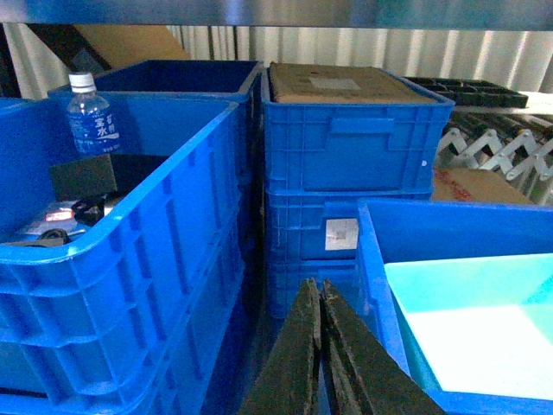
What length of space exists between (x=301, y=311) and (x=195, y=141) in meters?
0.342

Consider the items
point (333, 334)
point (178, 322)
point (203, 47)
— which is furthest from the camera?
point (203, 47)

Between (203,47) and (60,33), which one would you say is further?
(203,47)

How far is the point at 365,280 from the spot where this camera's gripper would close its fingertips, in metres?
0.330

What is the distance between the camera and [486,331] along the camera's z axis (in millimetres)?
530

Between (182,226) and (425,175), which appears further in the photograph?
(425,175)

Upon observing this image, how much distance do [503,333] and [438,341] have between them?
10.5cm

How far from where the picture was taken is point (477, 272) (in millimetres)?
533

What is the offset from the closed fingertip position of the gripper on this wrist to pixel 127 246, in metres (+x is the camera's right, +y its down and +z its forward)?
(-0.124, 0.000, 0.156)

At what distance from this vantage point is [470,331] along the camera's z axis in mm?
530

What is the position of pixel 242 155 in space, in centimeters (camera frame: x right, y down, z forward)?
(-7.6, -10.9, 62.9)

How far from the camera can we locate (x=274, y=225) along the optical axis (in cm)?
65.8

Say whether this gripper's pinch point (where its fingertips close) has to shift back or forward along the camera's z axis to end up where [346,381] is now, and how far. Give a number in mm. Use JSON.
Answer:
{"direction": "back", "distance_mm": 28}

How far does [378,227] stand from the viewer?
1.891 ft

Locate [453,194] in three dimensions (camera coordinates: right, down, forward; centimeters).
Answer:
(44.6, -5.5, 92.9)

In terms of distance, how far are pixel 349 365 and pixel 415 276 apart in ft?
1.624

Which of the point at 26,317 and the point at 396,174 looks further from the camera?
the point at 396,174

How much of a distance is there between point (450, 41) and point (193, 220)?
1533 millimetres

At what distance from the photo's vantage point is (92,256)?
220mm

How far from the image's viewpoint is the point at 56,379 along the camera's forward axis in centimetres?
26.3

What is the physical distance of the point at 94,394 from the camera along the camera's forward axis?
0.849ft

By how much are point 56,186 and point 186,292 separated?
0.693 feet

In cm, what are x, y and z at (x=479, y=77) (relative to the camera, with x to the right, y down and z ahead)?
(86.2, -61.4, 154.6)

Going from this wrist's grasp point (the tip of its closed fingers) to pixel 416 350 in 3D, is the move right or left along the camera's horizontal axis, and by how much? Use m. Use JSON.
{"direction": "right", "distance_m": 0.136}

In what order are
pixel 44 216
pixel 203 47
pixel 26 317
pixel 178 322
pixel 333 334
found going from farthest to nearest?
pixel 203 47
pixel 44 216
pixel 178 322
pixel 26 317
pixel 333 334

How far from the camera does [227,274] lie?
59.1 centimetres

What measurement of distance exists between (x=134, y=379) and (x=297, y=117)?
1.413 ft
